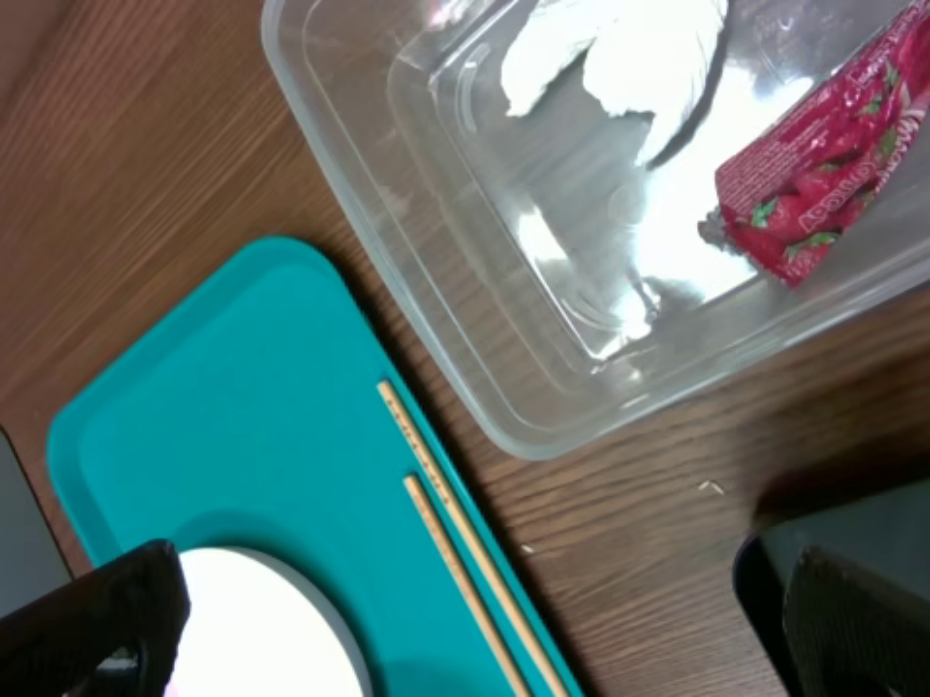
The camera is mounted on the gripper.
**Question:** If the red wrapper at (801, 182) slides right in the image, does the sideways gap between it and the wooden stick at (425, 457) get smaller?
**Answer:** no

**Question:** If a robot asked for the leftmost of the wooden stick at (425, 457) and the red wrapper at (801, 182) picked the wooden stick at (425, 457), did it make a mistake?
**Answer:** no

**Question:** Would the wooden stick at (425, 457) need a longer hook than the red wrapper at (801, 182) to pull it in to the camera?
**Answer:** yes

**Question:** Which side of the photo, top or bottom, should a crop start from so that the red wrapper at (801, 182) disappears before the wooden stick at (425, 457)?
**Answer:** top

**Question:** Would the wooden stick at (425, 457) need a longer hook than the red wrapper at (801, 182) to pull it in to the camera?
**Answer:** yes

